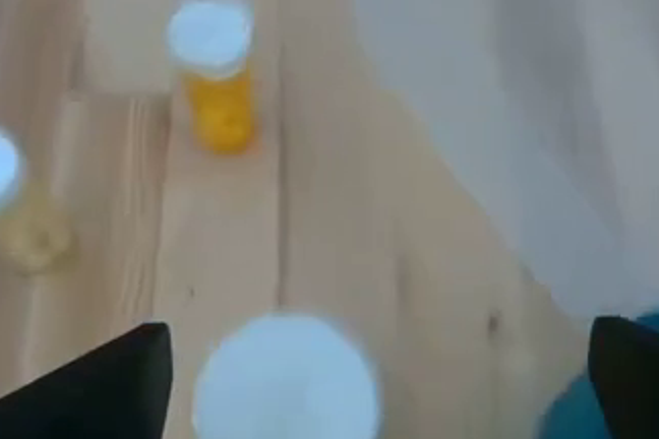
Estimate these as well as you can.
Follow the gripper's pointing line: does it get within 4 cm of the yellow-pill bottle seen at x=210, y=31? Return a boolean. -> false
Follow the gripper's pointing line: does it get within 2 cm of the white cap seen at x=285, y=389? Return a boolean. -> false
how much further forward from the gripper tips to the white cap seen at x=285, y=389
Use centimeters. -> That'd be 4.1 cm.
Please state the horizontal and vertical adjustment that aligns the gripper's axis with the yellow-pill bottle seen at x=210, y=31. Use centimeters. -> It's 4.4 cm to the left and 4.5 cm up.
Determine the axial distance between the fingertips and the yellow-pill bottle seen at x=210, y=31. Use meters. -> 0.120 m more.
